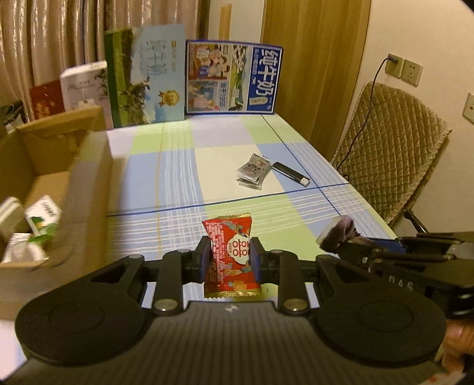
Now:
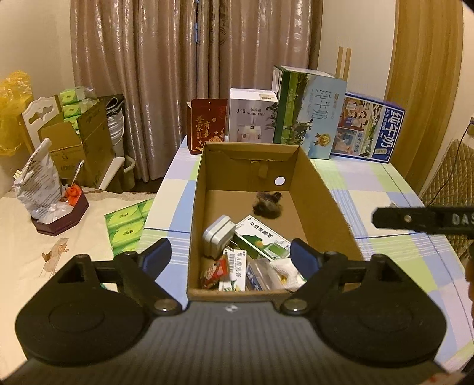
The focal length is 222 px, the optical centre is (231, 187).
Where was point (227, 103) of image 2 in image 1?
[60, 83]
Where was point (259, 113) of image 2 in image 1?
[89, 85]
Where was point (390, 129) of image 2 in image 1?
[265, 73]
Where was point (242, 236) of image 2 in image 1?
[30, 218]
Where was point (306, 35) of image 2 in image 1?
[195, 4]
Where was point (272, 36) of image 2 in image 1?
[157, 11]
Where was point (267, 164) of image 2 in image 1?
[74, 136]
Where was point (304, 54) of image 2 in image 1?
[193, 22]
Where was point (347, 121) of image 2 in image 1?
[201, 71]
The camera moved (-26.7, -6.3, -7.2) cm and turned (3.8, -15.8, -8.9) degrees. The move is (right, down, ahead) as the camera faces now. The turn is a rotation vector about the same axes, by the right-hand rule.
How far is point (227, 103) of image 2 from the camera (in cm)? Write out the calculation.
Match in image 1: (60, 83)
Lens distortion: too large to triangulate
Depth by eye ≈ 59.9 cm
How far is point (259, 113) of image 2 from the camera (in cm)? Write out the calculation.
Match in image 1: (89, 85)
Lens distortion: too large to triangulate
Depth by eye ≈ 60.1 cm
